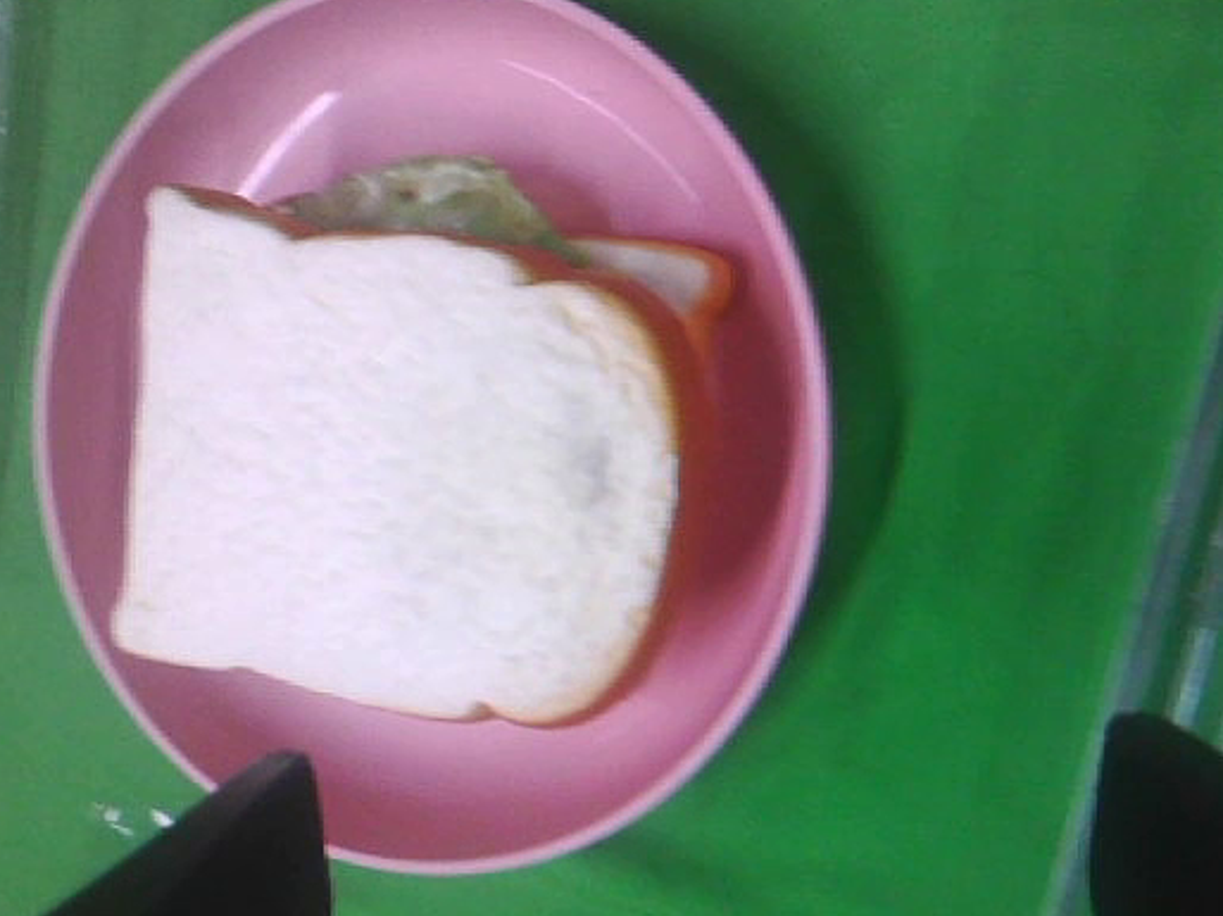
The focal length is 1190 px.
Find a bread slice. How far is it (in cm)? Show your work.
Position in the image: (408, 453)
Edges: (350, 699), (433, 237)
Apparent size = sqrt((433 - 350)^2 + (699 - 237)^2) = 469 px
Real size: about 10.0 cm
Depth = focal length * real size / apparent size = 1190 * 10.0 / 469 = 25.4 cm
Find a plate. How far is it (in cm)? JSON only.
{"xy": [348, 77], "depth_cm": 29.1}
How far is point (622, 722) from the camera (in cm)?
29.2
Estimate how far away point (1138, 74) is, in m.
0.245
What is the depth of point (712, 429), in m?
0.268
